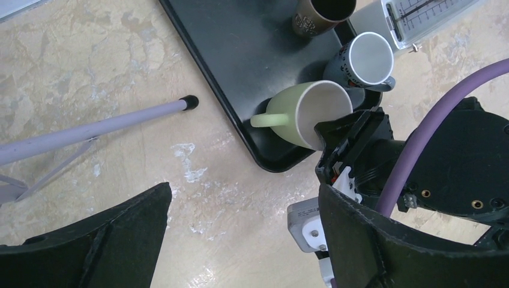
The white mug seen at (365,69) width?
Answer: 79 millimeters
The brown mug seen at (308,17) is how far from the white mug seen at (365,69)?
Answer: 111 millimeters
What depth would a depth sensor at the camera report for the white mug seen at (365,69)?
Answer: 370 millimeters
